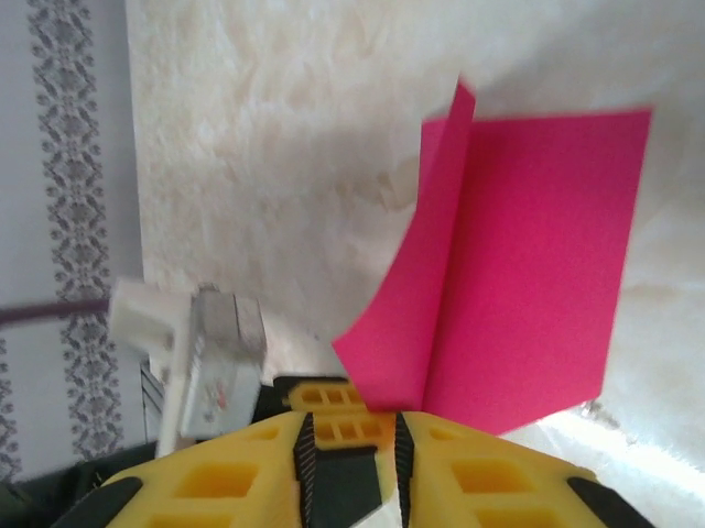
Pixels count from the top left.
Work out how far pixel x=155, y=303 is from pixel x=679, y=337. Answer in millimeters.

The distance is about 176 millimeters.

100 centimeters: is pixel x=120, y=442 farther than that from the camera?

No.

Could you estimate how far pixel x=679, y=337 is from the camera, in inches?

Somewhere near 5.4 inches.

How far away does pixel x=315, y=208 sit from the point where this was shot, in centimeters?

Pixel x=315, y=208 sits about 28.2 centimeters away.

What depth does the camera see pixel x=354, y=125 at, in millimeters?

Approximately 245 millimeters.

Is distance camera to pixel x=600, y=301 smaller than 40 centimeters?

Yes.

